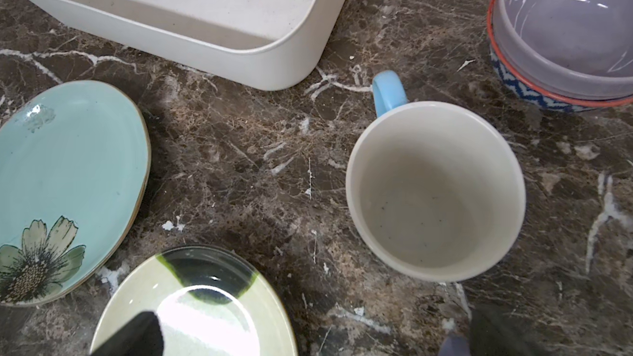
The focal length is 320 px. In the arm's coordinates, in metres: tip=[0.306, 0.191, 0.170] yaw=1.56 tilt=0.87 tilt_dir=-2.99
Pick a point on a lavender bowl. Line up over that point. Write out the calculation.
Lavender bowl: pixel (612, 4)
Spot straight below the gripper: (354, 301)
Error right in the picture: about 0.196 m
Error up in the picture: about 0.183 m
Picture right, in the arm's axes = (cos(yaw), sin(yaw)) = (cos(1.56), sin(1.56)) = (0.011, 1.000)
Picture up, in the arm's axes = (-sin(yaw), cos(yaw)) = (-1.000, 0.011)
Move = error right * picture right + error up * picture up = 0.196 * (0.011, 1.000) + 0.183 * (-1.000, 0.011) = (-0.181, 0.198) m
New position = tip + move = (0.306, 0.191) + (-0.181, 0.198) = (0.125, 0.389) m
Length of the move = sqrt((-0.181)^2 + 0.198^2) = 0.268 m
Lined up already (within 0.02 m)? 0.268 >= 0.02, so no
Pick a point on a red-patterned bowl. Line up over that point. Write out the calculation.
Red-patterned bowl: pixel (552, 99)
Spot straight below the gripper: (354, 301)
Error right in the picture: about 0.138 m
Error up in the picture: about 0.114 m
Picture right, in the arm's axes = (cos(yaw), sin(yaw)) = (cos(1.56), sin(1.56)) = (0.011, 1.000)
Picture up, in the arm's axes = (-sin(yaw), cos(yaw)) = (-1.000, 0.011)
Move = error right * picture right + error up * picture up = 0.138 * (0.011, 1.000) + 0.114 * (-1.000, 0.011) = (-0.112, 0.139) m
New position = tip + move = (0.306, 0.191) + (-0.112, 0.139) = (0.194, 0.330) m
Length of the move = sqrt((-0.112)^2 + 0.139^2) = 0.179 m
Lined up already (within 0.02 m)? 0.179 >= 0.02, so no
